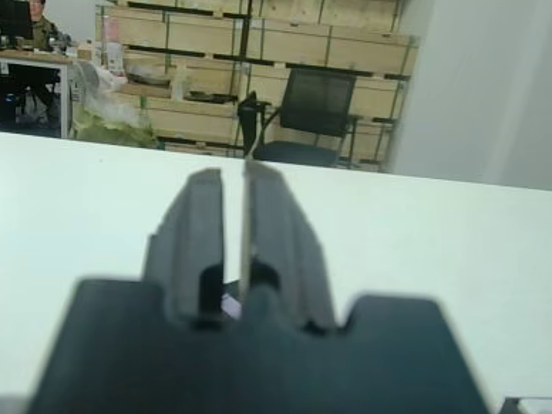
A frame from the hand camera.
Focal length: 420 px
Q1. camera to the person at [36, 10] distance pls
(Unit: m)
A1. 3.16m

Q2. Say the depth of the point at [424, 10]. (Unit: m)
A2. 2.58m

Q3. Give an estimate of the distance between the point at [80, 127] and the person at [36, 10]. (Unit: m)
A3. 1.59m

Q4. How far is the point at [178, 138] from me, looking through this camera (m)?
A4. 2.86m

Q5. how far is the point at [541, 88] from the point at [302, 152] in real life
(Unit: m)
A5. 1.38m

